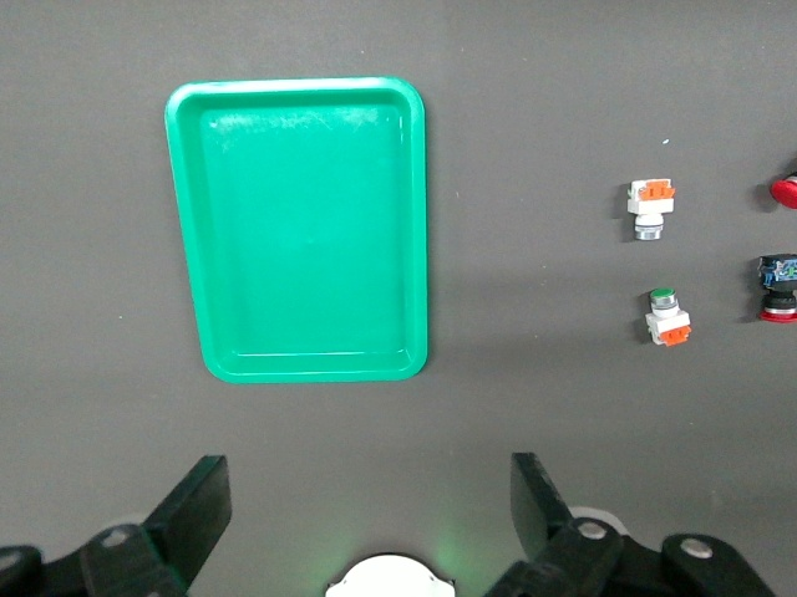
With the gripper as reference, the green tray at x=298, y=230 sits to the left.
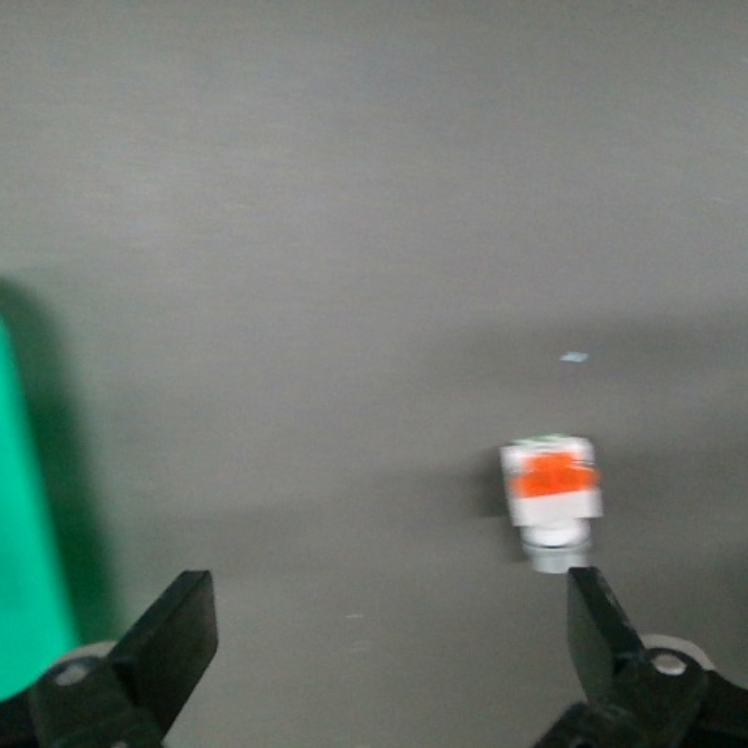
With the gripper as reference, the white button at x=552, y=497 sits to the right.
